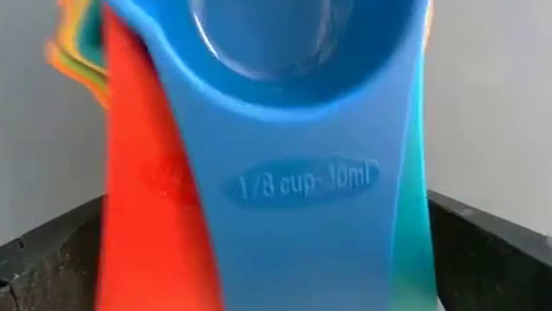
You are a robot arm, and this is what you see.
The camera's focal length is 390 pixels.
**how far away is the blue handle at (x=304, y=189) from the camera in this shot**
approximately 7.8 cm

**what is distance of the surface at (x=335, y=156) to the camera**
approximately 7.7 cm

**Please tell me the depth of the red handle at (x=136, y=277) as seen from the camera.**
approximately 8.1 cm

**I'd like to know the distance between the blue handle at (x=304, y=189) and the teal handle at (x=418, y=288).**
approximately 4.0 cm

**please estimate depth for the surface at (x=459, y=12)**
approximately 15.4 cm

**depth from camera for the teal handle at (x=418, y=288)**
approximately 9.4 cm

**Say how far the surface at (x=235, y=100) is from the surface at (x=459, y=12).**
approximately 12.0 cm

